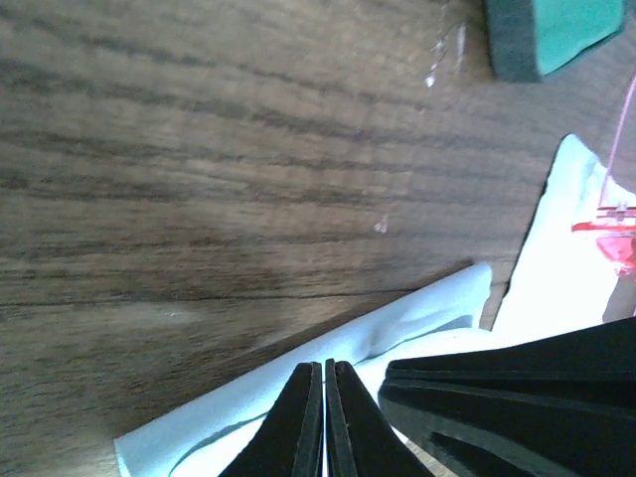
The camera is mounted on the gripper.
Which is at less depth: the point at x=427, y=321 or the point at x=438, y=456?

the point at x=438, y=456

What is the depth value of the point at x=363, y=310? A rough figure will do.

0.13 metres

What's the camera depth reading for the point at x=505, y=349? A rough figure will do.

0.10 metres

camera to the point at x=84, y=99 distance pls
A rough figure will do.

0.07 metres

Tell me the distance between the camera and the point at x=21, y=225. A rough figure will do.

0.07 metres

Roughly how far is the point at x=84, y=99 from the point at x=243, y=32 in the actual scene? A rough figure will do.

0.04 metres

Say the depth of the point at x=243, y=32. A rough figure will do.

0.08 metres

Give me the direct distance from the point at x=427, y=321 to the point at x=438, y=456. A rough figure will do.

0.05 metres

